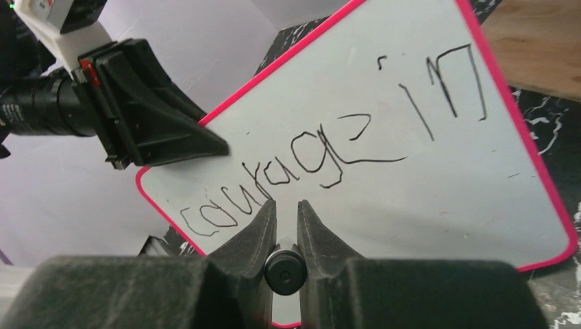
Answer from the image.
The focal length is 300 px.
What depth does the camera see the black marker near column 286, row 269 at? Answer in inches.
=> 3.6 in
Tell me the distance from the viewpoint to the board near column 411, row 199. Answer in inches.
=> 10.4 in
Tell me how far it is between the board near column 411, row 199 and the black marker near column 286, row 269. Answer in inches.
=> 8.1 in
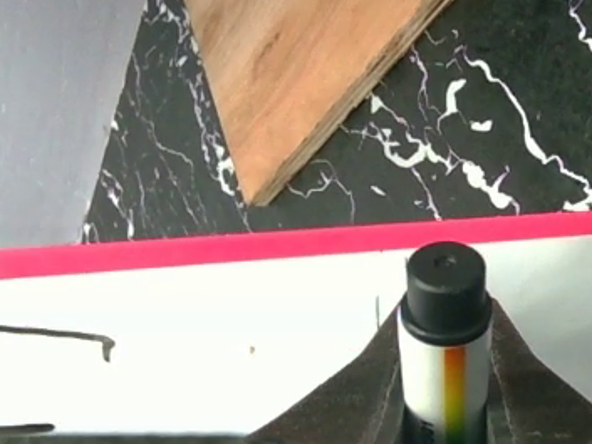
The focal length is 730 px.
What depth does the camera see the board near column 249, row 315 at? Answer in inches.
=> 6.2 in
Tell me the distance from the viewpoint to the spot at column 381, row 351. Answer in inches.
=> 4.4 in
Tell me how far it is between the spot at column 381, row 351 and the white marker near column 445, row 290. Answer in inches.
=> 1.0 in
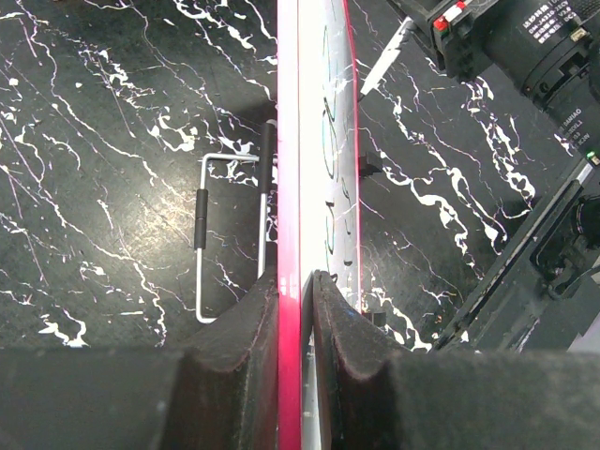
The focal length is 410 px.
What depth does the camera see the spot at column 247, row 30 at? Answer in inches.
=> 15.8 in
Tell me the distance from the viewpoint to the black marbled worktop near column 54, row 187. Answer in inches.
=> 13.2 in
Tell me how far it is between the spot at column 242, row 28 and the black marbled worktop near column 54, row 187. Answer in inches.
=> 9.0 in
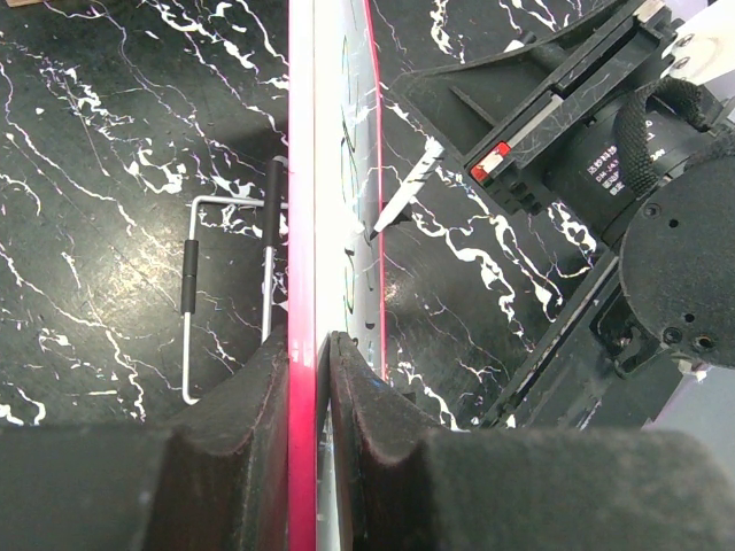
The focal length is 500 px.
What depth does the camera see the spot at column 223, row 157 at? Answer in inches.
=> 14.7 in
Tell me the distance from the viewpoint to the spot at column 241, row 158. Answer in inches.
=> 14.9 in
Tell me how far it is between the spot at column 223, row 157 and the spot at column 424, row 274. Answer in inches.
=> 7.5 in
